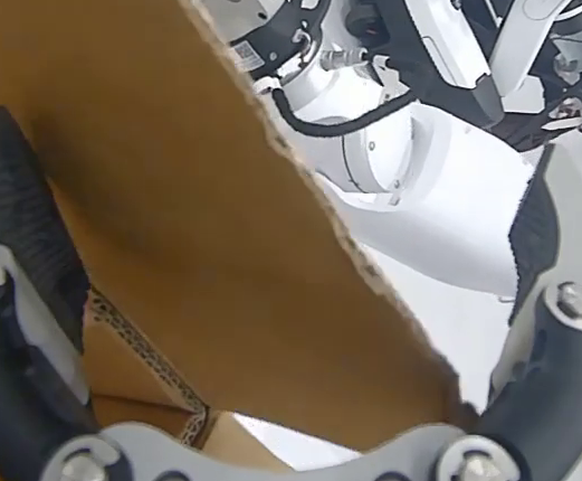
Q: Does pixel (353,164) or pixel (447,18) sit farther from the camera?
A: Pixel (447,18)
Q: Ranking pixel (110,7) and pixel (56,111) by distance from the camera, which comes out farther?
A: Pixel (56,111)
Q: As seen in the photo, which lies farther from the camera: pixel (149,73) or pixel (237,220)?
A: Pixel (237,220)
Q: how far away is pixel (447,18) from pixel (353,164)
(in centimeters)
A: 152.4 centimetres
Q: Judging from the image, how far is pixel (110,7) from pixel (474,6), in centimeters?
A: 199.3 centimetres
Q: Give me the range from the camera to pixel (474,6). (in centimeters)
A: 177.7 centimetres
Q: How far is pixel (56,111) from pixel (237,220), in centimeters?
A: 4.3 centimetres
